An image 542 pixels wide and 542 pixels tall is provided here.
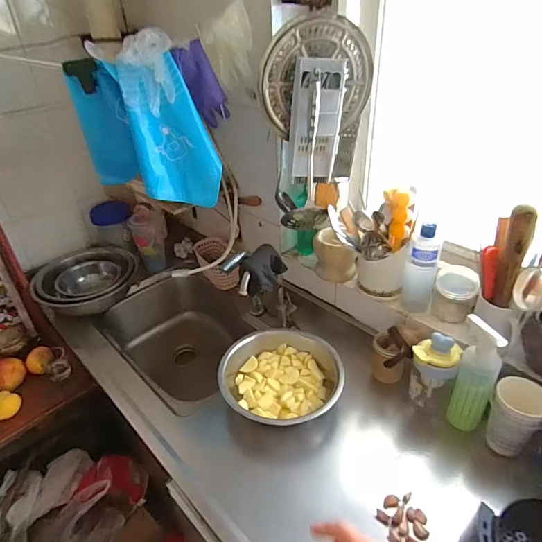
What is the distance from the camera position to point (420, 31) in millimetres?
833

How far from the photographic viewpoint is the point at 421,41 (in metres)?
0.846

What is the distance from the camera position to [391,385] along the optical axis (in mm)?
898

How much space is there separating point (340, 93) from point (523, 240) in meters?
0.444

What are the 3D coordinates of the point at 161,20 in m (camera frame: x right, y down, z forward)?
(-0.291, -0.669, 1.068)

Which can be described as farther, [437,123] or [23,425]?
[23,425]

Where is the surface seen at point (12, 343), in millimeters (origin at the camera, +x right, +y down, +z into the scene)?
(-782, 219, 1212)

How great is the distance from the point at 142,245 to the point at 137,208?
0.135 m

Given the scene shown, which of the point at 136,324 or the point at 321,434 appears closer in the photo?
the point at 321,434

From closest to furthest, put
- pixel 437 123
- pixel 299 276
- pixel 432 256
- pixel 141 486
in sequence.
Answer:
pixel 432 256 < pixel 437 123 < pixel 299 276 < pixel 141 486

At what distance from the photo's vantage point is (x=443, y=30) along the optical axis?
81.5 cm

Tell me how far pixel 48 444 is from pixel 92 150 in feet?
2.823

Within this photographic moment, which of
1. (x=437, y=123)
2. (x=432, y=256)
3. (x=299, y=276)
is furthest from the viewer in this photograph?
(x=299, y=276)

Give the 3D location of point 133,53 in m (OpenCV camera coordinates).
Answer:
(-0.258, -0.407, 0.749)

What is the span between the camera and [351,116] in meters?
0.861

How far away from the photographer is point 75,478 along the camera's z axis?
1.168 metres

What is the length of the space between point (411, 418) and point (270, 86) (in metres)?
0.772

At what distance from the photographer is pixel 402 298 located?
0.908 m

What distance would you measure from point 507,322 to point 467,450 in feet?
0.910

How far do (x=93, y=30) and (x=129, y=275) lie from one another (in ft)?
2.210

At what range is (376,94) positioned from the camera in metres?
0.921

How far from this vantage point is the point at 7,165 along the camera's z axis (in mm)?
1208

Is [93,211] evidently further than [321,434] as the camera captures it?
Yes
